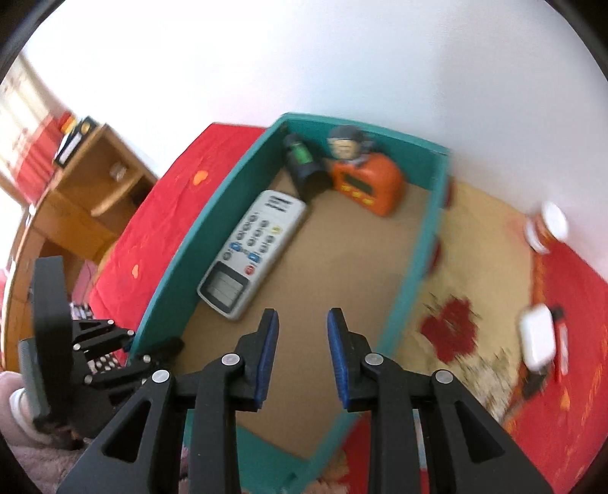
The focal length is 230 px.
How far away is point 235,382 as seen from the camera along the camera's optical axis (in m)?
0.070

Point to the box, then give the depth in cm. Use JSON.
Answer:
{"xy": [190, 266], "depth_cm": 20.3}

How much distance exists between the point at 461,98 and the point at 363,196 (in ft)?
0.470

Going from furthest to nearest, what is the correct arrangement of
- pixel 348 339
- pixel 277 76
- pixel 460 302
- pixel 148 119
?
pixel 148 119 > pixel 277 76 > pixel 460 302 > pixel 348 339

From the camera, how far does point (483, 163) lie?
181mm

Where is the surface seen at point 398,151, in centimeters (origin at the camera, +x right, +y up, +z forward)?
(9.6, 10.5, 20.7)

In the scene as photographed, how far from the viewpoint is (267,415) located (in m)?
0.172

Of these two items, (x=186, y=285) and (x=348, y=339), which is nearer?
(x=348, y=339)

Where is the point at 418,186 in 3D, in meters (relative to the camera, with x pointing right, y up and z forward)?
(0.127, 0.076, 0.230)

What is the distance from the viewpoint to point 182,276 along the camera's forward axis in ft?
0.647

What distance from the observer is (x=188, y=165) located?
337 mm

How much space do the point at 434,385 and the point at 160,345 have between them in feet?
0.735

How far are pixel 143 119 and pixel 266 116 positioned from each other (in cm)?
49.9

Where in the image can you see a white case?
(538, 338)

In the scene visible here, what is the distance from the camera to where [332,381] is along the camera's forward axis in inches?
6.89

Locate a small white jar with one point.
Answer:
[547,228]

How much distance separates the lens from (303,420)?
0.165 metres

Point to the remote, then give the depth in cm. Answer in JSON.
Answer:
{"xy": [253, 255], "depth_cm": 22.0}

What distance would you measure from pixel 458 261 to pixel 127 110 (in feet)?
2.898

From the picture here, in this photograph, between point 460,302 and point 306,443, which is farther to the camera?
point 460,302

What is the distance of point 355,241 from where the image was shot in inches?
8.69
